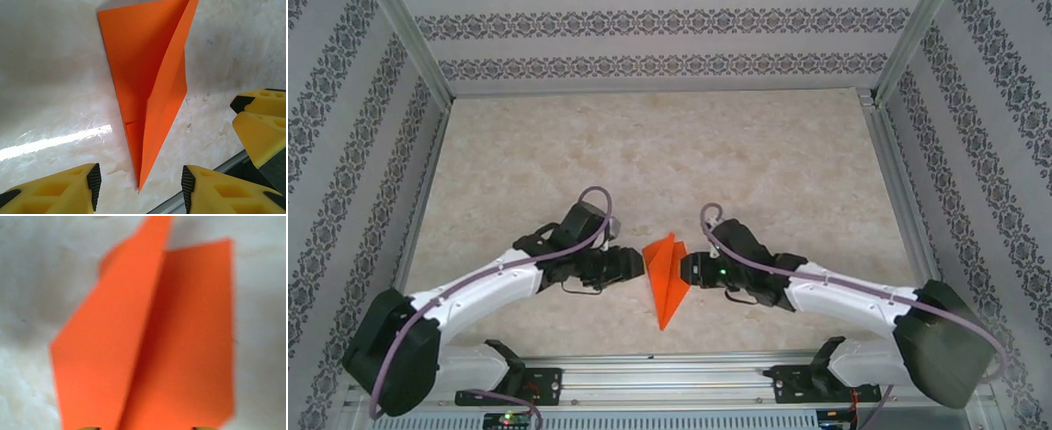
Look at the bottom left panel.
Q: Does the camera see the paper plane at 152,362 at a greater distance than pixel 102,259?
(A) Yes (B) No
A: B
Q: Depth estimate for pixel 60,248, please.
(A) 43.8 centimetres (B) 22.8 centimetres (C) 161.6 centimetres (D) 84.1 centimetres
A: B
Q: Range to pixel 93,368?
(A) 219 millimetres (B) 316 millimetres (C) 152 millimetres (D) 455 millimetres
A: C
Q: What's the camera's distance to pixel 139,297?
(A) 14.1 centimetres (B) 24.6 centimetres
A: A
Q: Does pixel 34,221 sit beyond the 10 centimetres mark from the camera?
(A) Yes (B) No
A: A
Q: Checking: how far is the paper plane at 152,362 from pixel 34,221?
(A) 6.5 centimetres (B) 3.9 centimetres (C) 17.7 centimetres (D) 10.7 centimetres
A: C
